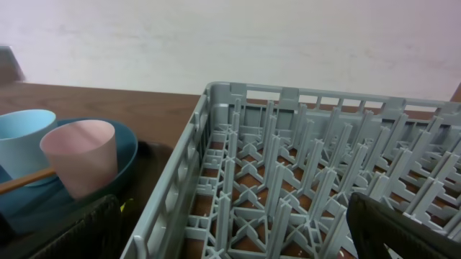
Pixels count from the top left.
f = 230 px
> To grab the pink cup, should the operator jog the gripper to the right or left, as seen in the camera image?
left
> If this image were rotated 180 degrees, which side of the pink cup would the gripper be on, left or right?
left
